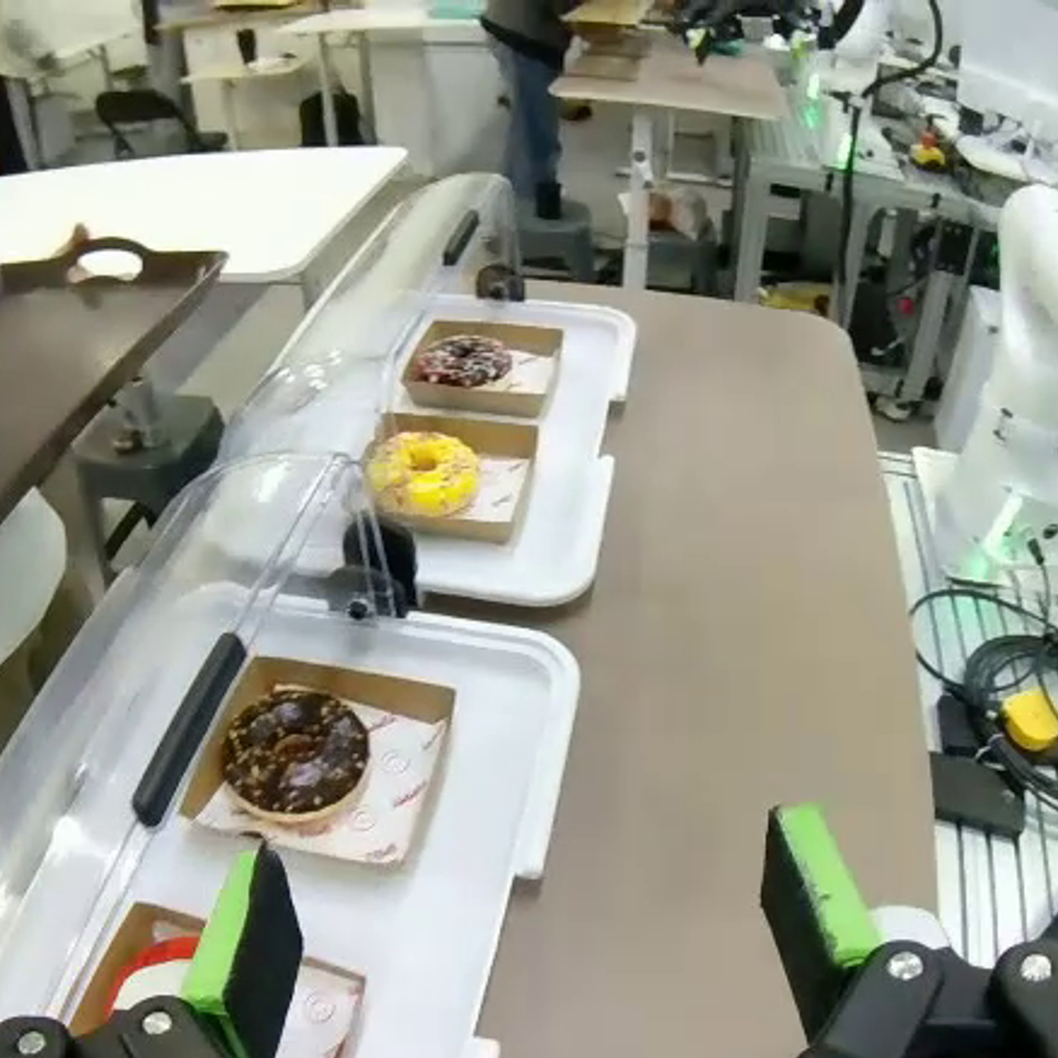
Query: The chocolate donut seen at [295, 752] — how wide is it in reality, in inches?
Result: 3.5 inches
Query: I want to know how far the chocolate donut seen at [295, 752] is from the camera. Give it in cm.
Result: 52.1 centimetres
